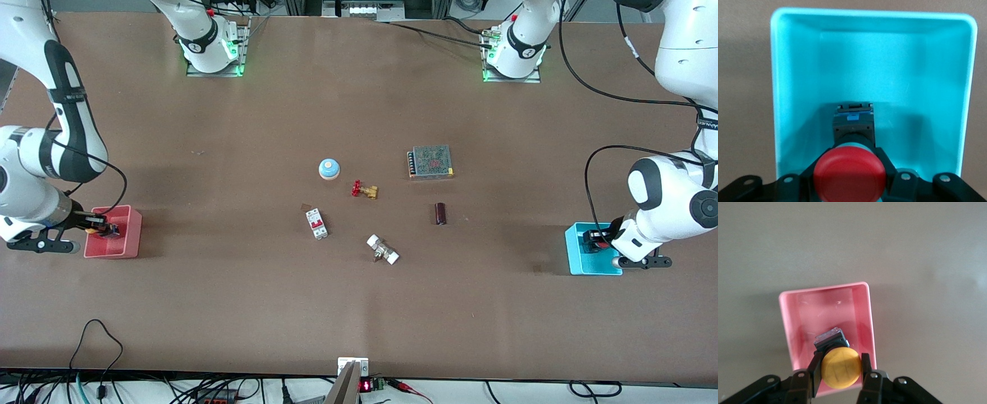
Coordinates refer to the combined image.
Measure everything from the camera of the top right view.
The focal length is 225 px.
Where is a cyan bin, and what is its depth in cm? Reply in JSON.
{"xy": [798, 94], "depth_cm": 15.1}
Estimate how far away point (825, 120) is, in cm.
19.7
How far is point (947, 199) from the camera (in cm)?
9.5
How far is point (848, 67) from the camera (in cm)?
18.9
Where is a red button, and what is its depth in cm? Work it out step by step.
Location: (850, 178)
Opposite edges: (812, 178), (885, 178)
Size in the image = 885 - 812 = 73 px
True size ~ 3.8 cm
Depth = focal length * true size / size in the image = 225 * 3.8 / 73 = 11.7 cm
